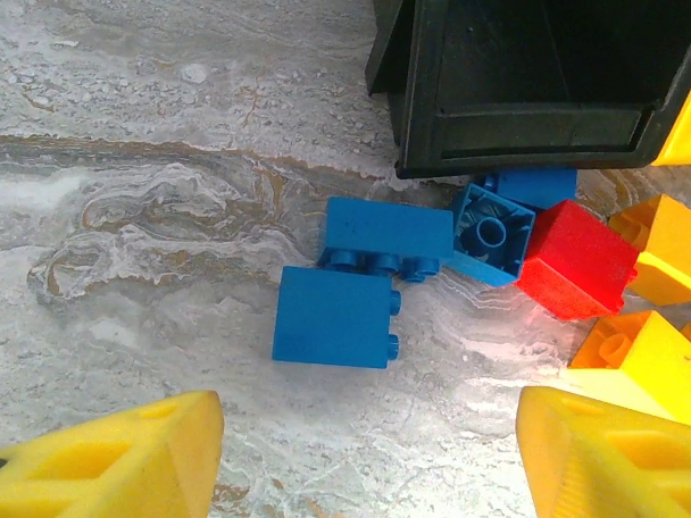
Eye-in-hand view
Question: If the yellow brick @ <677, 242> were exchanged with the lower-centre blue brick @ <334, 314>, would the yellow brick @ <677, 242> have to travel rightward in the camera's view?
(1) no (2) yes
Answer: 1

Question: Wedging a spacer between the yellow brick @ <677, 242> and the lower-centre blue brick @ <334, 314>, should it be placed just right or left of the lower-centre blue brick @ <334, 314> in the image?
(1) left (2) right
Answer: 2

